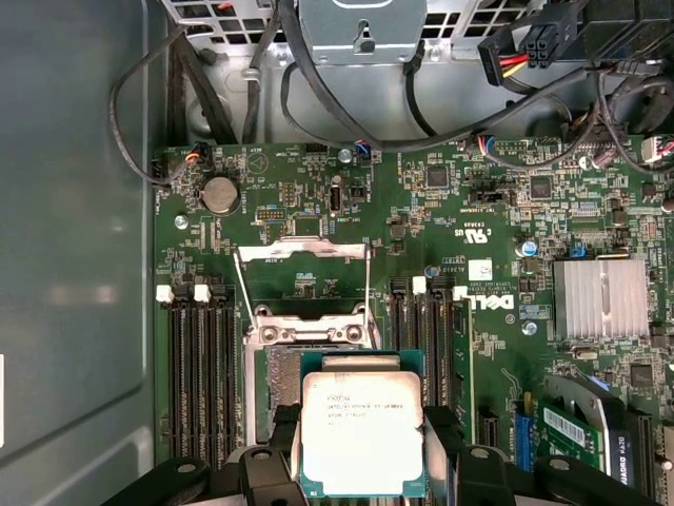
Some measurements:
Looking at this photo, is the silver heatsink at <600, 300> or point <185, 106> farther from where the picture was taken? point <185, 106>
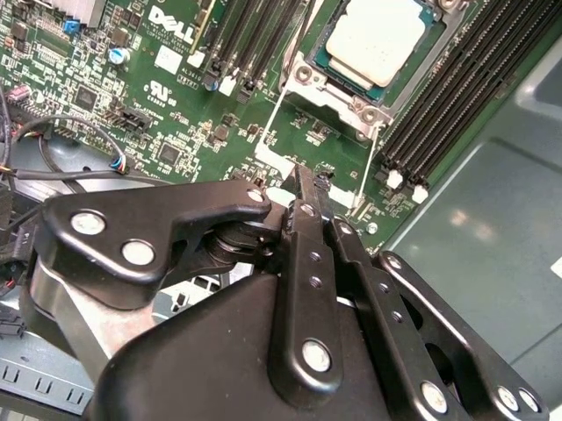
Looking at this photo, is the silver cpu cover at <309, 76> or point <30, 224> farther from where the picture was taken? the silver cpu cover at <309, 76>
